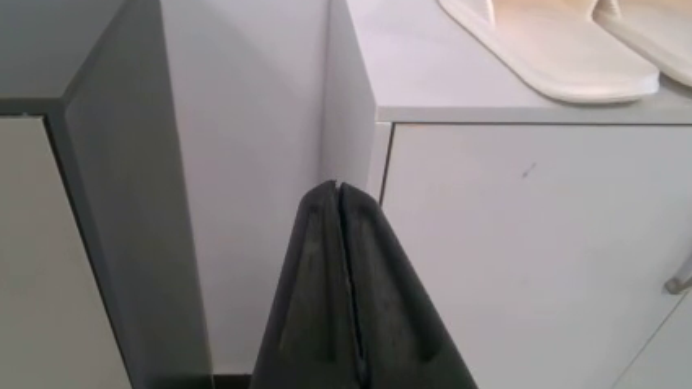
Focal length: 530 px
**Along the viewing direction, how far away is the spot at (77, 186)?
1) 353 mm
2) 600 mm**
1)

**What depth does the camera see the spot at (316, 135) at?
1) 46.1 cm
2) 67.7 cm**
2)

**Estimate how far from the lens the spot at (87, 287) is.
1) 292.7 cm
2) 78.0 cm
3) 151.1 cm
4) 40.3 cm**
4)

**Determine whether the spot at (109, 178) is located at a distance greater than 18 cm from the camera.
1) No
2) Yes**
2)

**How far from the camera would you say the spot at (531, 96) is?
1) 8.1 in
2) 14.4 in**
2)

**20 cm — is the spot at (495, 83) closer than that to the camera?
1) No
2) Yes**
1)

